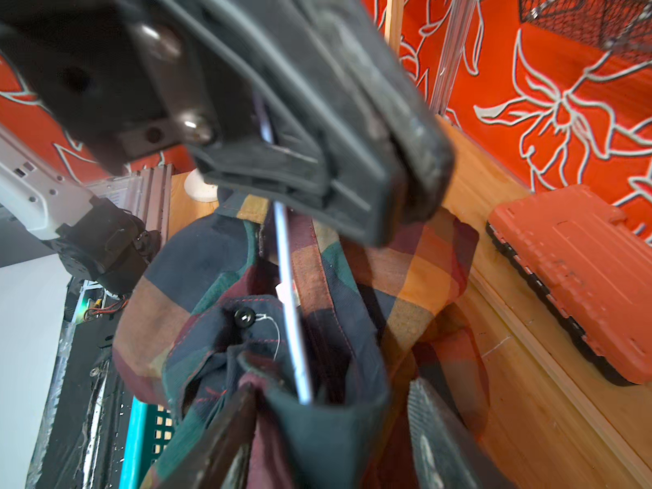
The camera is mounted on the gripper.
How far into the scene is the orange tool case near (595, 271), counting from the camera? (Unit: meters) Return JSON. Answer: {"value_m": 0.366}
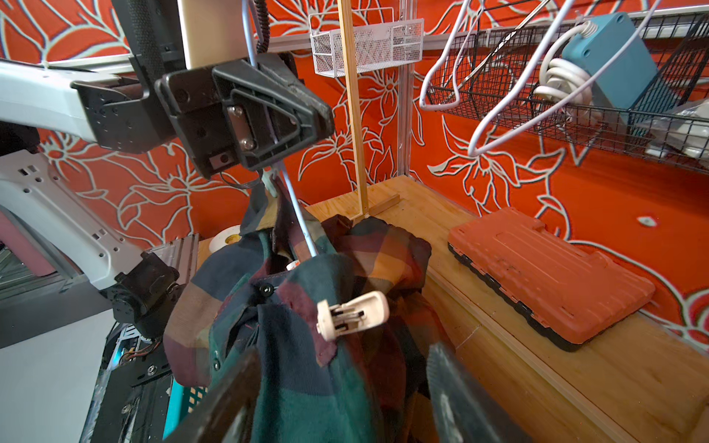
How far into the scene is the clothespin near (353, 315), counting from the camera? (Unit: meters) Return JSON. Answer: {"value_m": 0.121}
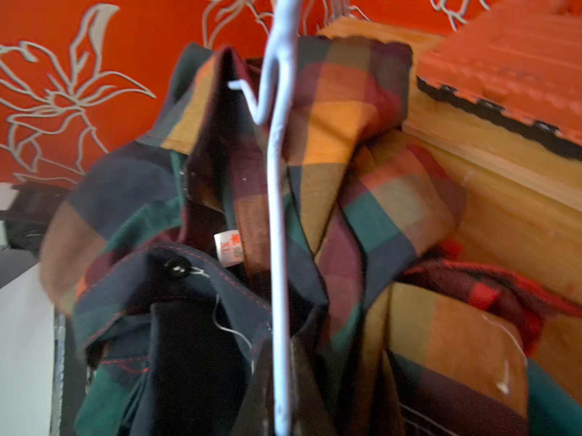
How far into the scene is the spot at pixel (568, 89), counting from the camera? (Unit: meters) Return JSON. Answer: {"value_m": 0.270}
